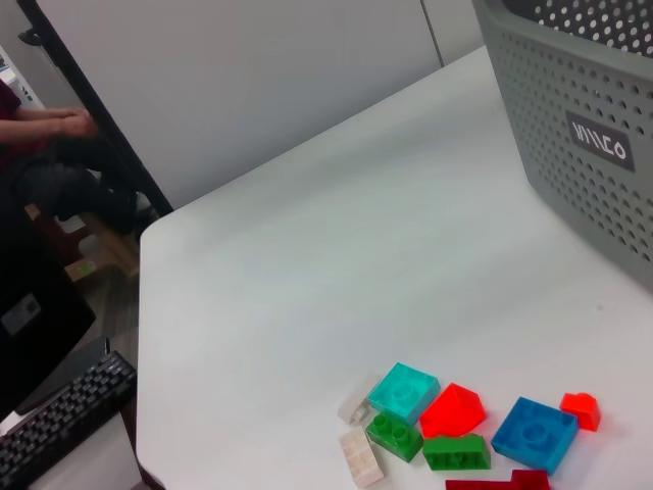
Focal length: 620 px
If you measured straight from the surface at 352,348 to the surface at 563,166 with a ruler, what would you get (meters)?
0.179m

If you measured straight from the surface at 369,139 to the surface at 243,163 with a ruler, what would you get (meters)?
0.185m

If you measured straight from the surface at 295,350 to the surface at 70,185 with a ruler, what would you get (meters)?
1.874m

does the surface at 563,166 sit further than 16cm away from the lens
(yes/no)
yes

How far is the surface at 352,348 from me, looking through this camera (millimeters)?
424mm

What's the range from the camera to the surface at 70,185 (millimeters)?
2093mm

